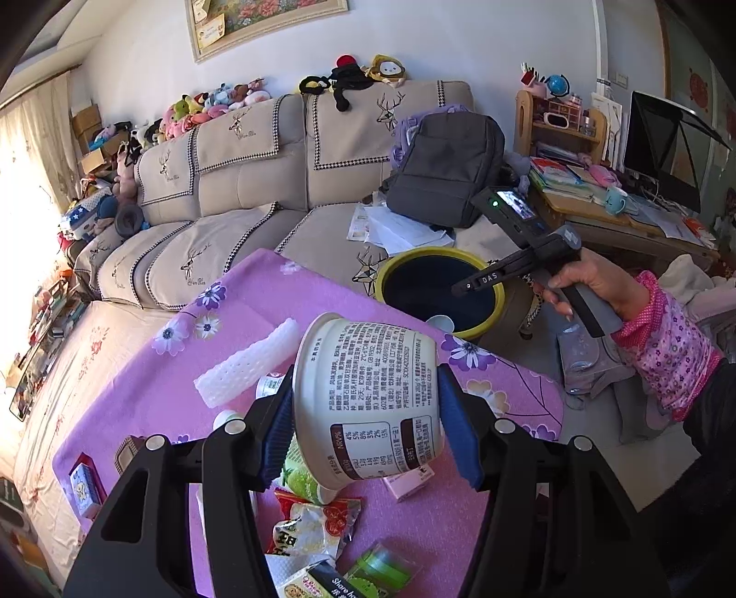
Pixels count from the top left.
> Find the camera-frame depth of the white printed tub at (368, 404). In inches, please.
roughly 3.9 inches
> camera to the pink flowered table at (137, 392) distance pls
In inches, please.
roughly 12.6 inches
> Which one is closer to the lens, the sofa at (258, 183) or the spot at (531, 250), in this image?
the spot at (531, 250)
